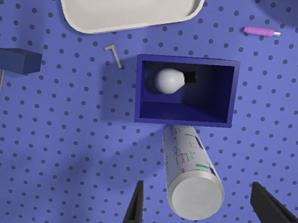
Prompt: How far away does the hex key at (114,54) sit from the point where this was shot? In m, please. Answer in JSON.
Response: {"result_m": 0.275}

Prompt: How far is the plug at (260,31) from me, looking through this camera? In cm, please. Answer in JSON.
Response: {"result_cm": 25.4}

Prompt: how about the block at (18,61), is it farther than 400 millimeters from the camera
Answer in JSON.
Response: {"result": false}

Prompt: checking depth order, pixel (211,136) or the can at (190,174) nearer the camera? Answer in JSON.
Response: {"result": "can at (190,174)"}

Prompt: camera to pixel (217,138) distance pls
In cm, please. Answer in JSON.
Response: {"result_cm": 31.3}

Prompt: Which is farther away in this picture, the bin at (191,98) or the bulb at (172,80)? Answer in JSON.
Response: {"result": "bin"}

